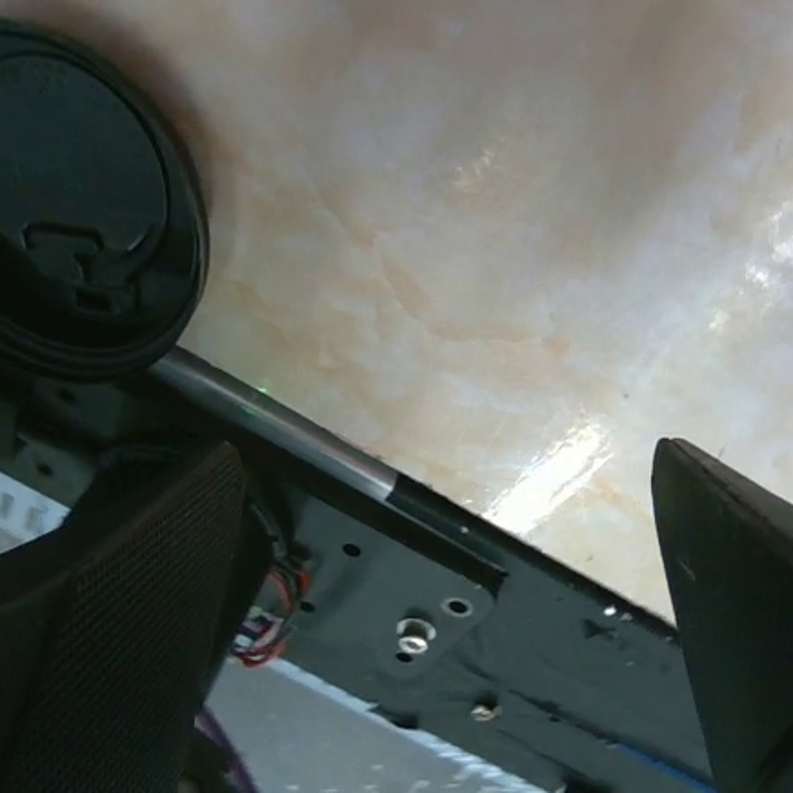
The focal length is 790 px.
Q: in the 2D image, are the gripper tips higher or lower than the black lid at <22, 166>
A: lower
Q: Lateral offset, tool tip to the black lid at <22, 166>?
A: left by 11 cm
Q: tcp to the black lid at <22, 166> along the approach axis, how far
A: 8 cm
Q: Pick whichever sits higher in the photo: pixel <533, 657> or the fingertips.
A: the fingertips
